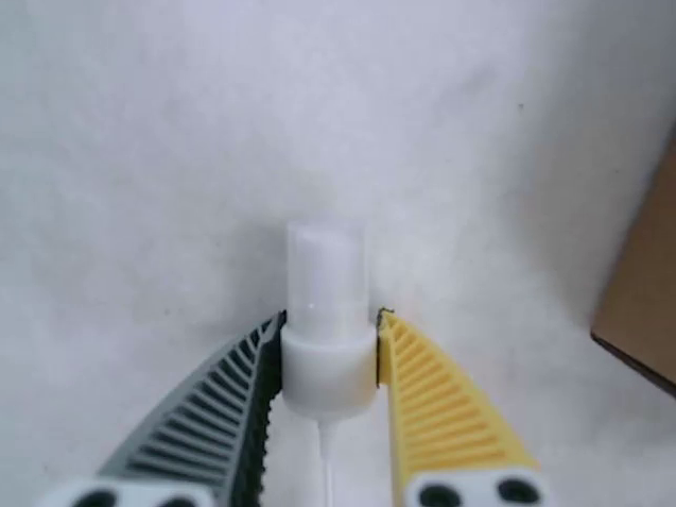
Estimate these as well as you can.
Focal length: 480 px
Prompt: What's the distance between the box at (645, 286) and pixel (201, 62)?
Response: around 121 millimeters

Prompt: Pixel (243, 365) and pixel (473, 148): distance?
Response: around 76 millimeters

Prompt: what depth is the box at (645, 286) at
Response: around 123 millimeters

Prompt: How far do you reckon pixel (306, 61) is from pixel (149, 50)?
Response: around 36 millimeters

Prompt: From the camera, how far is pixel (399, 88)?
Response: around 116 millimeters

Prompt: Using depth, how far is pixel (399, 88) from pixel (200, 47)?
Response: around 48 millimeters

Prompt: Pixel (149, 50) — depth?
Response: around 110 millimeters

